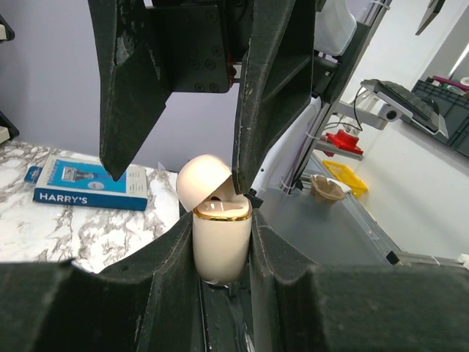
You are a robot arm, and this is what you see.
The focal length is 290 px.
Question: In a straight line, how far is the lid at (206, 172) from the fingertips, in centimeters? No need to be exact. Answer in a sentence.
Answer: From the fingertips, the distance to the lid at (206, 172) comes to 4 centimeters.

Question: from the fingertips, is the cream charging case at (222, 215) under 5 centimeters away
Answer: Yes.

